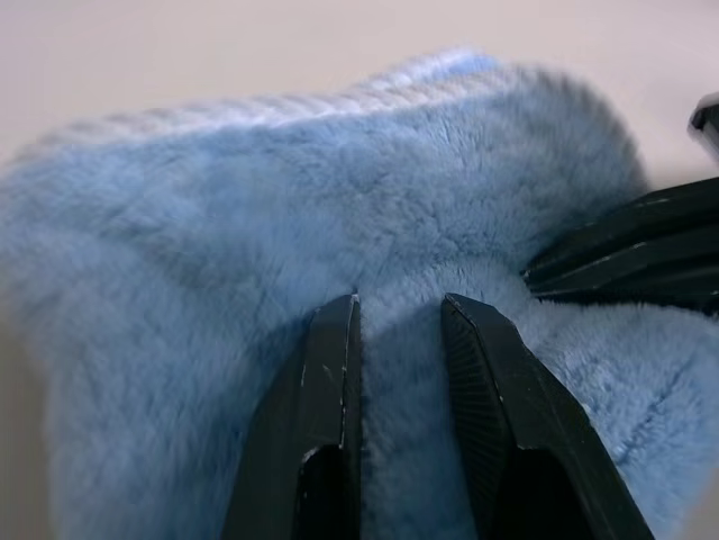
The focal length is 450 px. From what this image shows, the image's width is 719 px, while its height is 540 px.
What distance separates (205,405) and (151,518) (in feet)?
0.059

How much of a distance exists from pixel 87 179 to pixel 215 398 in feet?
0.167

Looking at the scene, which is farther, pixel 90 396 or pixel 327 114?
pixel 327 114

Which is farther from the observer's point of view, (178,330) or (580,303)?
(580,303)

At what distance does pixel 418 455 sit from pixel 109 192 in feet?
0.256

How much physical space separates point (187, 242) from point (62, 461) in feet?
0.136

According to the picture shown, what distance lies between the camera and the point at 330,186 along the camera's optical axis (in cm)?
10.2

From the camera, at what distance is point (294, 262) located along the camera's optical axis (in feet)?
0.308

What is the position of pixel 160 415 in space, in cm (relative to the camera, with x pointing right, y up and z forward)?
(-3.3, -2.4, 7.2)

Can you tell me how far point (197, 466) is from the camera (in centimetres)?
7.2

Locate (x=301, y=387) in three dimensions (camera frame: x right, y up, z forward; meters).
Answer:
(-0.009, -0.017, 0.067)

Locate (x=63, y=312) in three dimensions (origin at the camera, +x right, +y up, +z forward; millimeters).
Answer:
(-52, -7, 77)

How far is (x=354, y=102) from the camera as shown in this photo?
117 mm

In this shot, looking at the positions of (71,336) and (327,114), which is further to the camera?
(327,114)

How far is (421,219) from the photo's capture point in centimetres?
10.7

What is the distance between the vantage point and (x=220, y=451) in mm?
75

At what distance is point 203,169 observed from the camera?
3.70 inches

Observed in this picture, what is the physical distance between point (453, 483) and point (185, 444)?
1.85 inches

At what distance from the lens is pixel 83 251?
82 mm

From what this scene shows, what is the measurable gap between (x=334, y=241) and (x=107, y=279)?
4.5 cm

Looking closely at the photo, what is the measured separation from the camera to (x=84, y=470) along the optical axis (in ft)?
0.219
